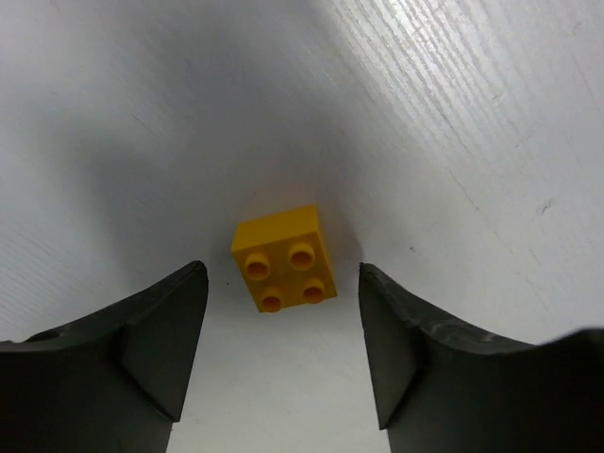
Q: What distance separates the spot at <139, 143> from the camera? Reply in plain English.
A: The spot at <139, 143> lies at roughly 0.129 meters from the camera.
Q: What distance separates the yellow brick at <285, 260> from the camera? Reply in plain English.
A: The yellow brick at <285, 260> lies at roughly 0.131 meters from the camera.
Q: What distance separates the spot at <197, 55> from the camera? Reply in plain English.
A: The spot at <197, 55> lies at roughly 0.114 meters from the camera.
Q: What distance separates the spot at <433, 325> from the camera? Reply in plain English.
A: The spot at <433, 325> lies at roughly 0.083 meters from the camera.
